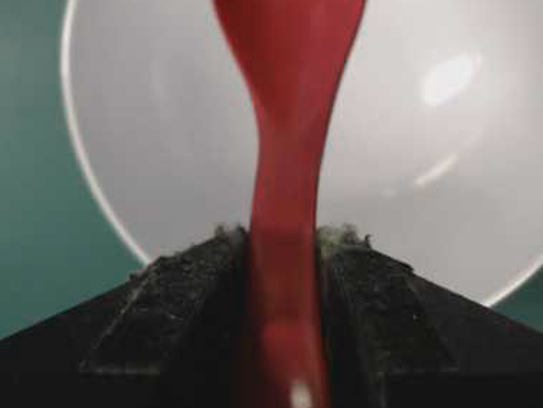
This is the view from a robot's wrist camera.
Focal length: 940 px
Work out how far the white bowl at column 486, row 69 is from the camera's viewpoint.
A) 14.1 centimeters
B) 28.7 centimeters
B
Work out how far pixel column 173, row 64 is from the camera's viewpoint.
A) 29.4 centimeters
B) 70.8 centimeters
C) 45.6 centimeters
D) 19.0 centimeters
A
Work out how far pixel column 7, row 62 is from the camera's viewpoint.
A) 34.1 centimeters
B) 129.0 centimeters
C) 66.3 centimeters
D) 17.6 centimeters
A
Work out how far pixel column 527, row 127 is from the camera's viewpoint.
A) 18.6 centimeters
B) 12.7 centimeters
C) 27.2 centimeters
D) 39.7 centimeters
C
Work out how far pixel column 100, row 146 is from the camera's viewpoint.
A) 27.2 centimeters
B) 58.8 centimeters
C) 273.7 centimeters
D) 126.8 centimeters
A
Work out how far pixel column 192, row 237 is from the camera's viewpoint.
A) 42.3 centimeters
B) 63.8 centimeters
C) 28.1 centimeters
C
I want to know how far pixel column 483, row 41 is from the camera.
A) 28.6 centimeters
B) 45.9 centimeters
C) 118.0 centimeters
D) 73.6 centimeters
A
